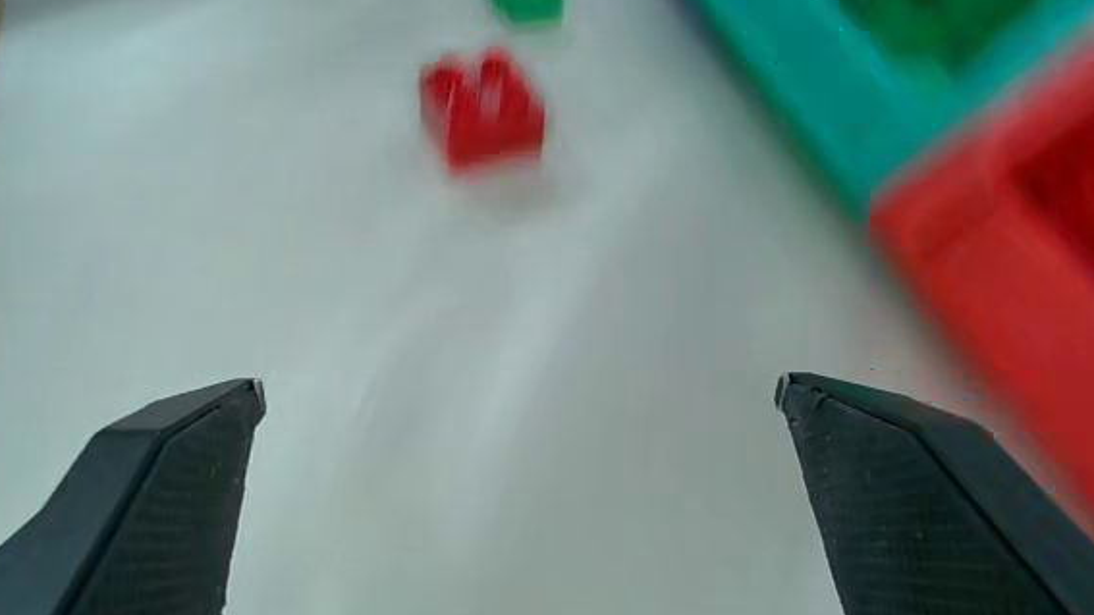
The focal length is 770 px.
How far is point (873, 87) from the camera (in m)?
0.223
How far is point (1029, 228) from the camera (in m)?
0.180
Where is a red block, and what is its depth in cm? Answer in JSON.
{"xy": [485, 116], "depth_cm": 23.7}
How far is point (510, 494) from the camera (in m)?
0.188
